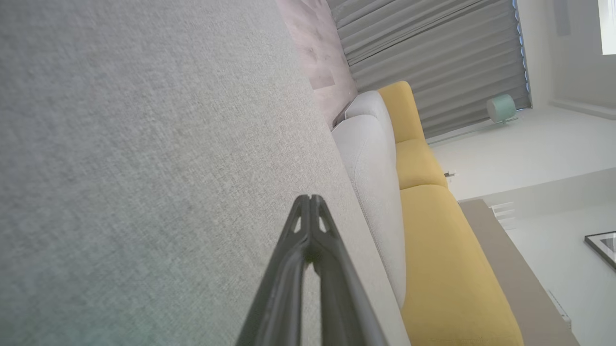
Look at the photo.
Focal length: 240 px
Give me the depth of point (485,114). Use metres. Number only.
3.13

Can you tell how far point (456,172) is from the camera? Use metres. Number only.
2.22

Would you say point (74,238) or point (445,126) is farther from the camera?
point (445,126)

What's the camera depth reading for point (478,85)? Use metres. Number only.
3.01

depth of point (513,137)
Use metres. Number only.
2.41

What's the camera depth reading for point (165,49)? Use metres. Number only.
0.14

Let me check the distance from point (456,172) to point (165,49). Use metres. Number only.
2.57

